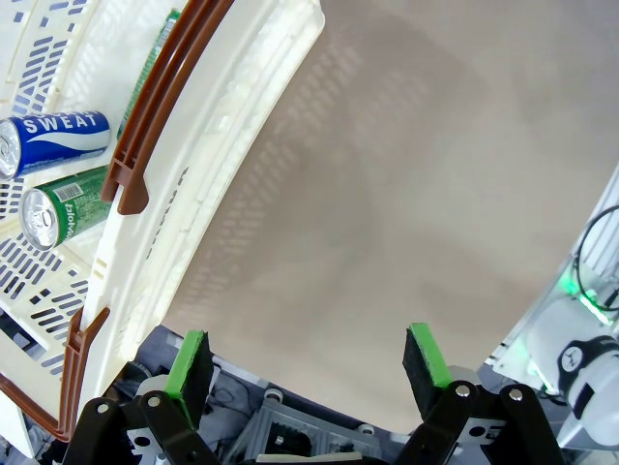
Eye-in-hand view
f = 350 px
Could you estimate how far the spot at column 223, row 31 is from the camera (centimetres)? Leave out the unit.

11.3

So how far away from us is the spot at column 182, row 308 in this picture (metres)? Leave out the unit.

0.383

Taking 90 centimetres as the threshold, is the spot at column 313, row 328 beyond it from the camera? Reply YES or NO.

NO

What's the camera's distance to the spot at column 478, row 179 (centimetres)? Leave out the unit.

30.5

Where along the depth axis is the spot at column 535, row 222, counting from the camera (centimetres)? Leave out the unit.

31.2

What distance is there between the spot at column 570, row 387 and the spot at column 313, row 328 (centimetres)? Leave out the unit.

37.9

